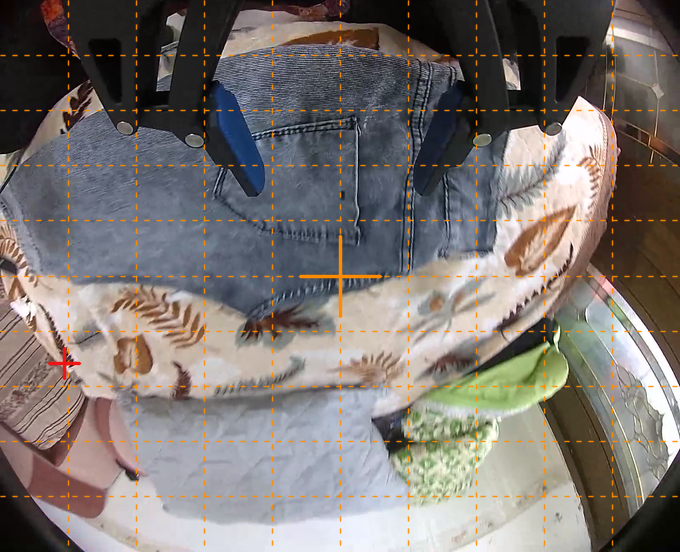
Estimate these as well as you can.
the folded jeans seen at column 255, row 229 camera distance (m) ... 0.238
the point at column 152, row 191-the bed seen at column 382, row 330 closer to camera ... point at column 152, row 191
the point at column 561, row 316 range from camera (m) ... 0.690
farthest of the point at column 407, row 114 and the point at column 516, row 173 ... point at column 516, row 173
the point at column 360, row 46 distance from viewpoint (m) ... 0.170
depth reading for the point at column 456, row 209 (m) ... 0.223
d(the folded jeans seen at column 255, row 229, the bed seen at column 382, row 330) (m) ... 0.244
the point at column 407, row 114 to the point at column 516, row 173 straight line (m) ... 0.171
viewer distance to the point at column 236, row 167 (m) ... 0.086
